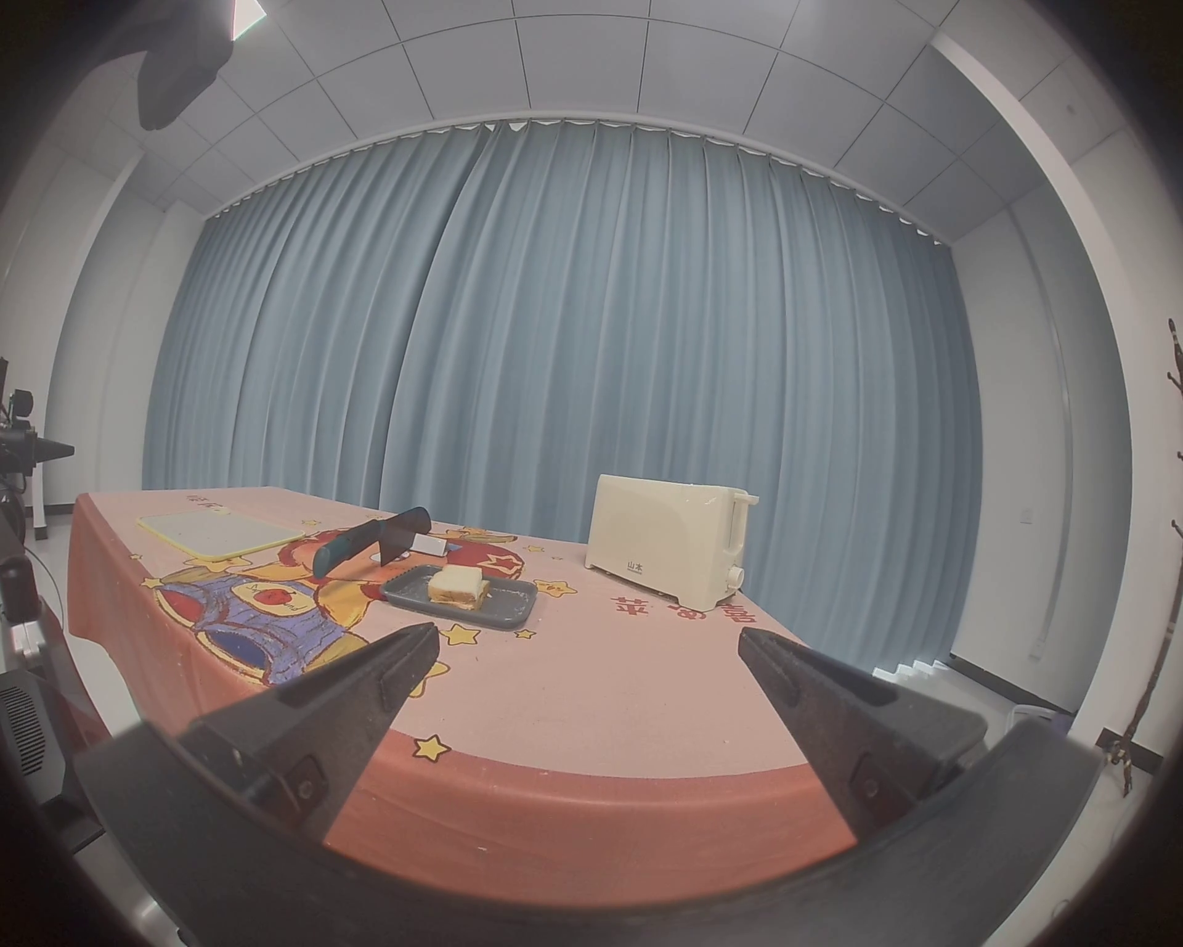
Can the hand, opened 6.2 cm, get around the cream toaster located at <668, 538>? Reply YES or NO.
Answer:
NO
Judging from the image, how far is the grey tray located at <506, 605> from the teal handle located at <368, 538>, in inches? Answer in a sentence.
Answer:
Measured in 3D, the distance from the grey tray located at <506, 605> to the teal handle located at <368, 538> is 7 in.
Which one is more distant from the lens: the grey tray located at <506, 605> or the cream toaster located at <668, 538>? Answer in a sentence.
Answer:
Between the grey tray located at <506, 605> and the cream toaster located at <668, 538>, the object deeper in the scene is the cream toaster.
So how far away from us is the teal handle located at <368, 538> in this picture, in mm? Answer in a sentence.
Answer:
Along the camera's viewing axis, the teal handle located at <368, 538> is 315 mm out.
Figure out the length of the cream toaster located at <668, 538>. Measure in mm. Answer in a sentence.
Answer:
The longest side of the cream toaster located at <668, 538> is approximately 233 mm.
